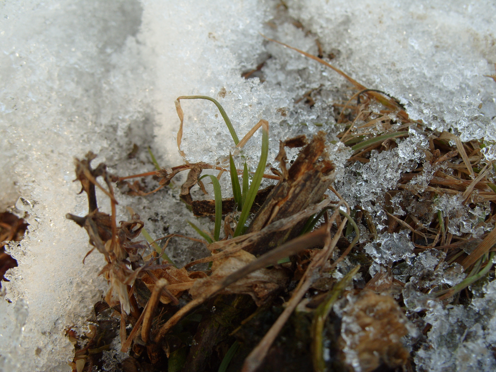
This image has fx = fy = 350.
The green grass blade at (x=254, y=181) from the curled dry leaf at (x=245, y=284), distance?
Approximately 34 mm

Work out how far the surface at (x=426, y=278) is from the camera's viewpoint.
Approximately 123 mm

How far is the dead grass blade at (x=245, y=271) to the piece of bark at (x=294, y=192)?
Approximately 32 mm

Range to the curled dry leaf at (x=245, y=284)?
Approximately 108 mm

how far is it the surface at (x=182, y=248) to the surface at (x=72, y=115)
Approximately 87 mm

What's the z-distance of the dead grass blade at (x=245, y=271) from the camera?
Approximately 96 mm

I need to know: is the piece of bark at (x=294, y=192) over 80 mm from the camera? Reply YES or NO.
YES

